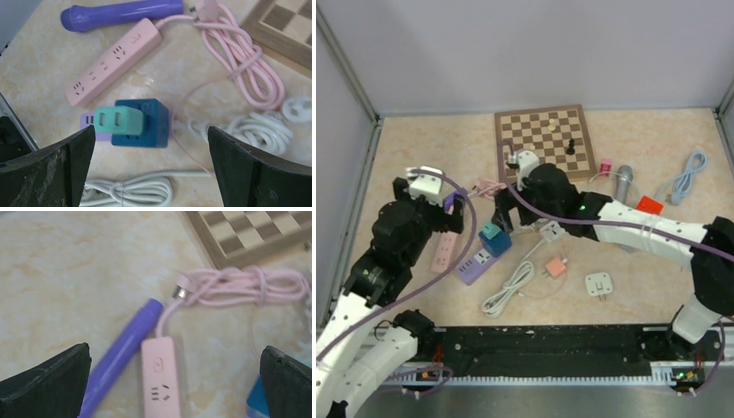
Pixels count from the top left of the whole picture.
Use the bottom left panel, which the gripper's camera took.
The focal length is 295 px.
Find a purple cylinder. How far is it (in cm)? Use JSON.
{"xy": [120, 352], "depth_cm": 38.9}
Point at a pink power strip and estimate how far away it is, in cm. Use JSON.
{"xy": [162, 410], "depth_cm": 35.2}
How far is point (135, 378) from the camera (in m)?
0.40
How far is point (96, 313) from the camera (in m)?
0.46
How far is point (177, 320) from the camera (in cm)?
43.4
